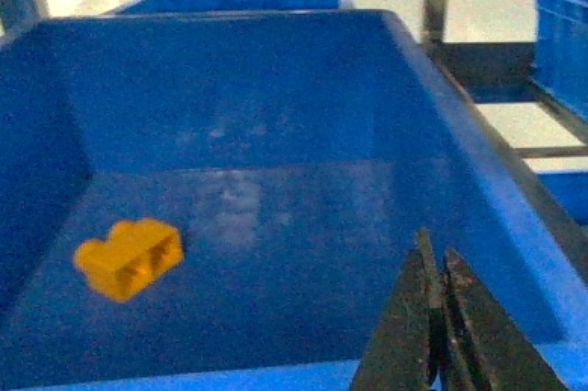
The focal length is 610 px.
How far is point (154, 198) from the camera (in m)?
0.606
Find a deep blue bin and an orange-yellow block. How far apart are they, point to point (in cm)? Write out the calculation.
Deep blue bin: at (268, 145), depth ≈ 65.1 cm
Orange-yellow block: at (141, 251), depth ≈ 47.3 cm
Difference in the image plane ≈ 10.5 cm
Depth difference = 65.1 - 47.3 = 17.8 cm
Distance = sqrt(difference in the image plane^2 + depth difference^2) = sqrt(10.5^2 + 17.8^2) = 20.7 cm
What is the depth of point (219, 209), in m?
0.589
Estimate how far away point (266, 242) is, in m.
0.542
